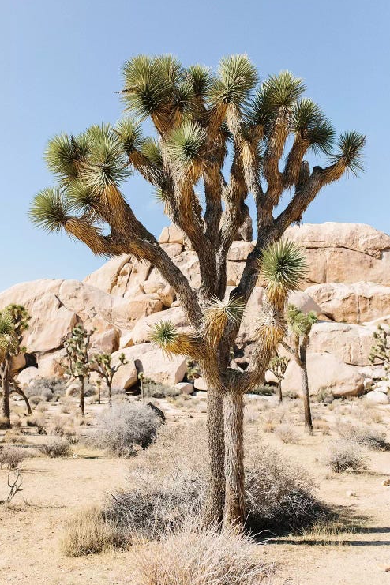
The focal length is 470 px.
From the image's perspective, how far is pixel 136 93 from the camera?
6943 mm

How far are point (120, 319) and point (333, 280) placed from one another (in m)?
18.7

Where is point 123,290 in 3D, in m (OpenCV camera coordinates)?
(-6.76, -0.23, 44.94)

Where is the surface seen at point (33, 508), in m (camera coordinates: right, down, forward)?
(-2.72, 3.63, 8.00)

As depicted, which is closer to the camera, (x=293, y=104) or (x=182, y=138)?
(x=182, y=138)

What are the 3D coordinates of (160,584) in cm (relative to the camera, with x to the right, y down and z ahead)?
(-26, 220, 359)

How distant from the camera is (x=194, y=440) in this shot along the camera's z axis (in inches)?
318

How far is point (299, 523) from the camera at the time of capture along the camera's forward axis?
7.04m

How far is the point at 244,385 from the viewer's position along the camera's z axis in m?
6.08

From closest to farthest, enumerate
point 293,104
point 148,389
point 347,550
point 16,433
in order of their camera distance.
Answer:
point 347,550 < point 293,104 < point 16,433 < point 148,389

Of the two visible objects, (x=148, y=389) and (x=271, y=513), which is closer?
(x=271, y=513)

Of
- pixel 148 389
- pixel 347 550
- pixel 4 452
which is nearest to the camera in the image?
pixel 347 550

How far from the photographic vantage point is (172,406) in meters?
25.6

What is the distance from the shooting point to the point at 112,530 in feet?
19.9

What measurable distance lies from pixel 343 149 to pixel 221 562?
20.1 ft

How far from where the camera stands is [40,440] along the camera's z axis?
15301 mm

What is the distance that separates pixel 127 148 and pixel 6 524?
5.88 meters

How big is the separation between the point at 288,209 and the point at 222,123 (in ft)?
6.00

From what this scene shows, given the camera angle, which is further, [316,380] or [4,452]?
[316,380]

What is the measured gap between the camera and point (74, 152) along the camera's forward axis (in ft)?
23.7

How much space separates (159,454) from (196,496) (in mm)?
1669

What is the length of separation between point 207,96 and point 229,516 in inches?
240

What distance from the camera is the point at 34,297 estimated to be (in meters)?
40.7
